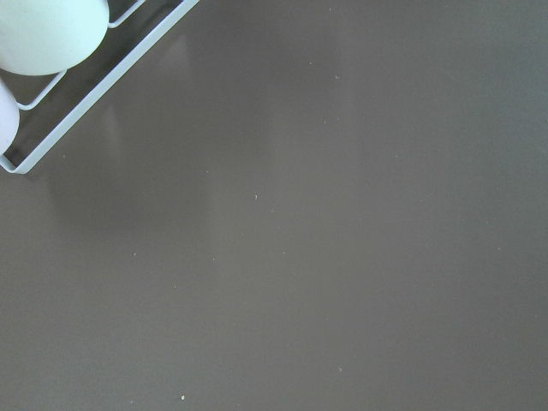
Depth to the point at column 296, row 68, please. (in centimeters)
30.7
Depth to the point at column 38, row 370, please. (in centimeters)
30.3
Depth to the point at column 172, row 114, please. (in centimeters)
30.6
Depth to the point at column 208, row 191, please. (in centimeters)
30.6
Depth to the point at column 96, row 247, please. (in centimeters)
30.5
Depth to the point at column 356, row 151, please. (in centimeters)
30.9
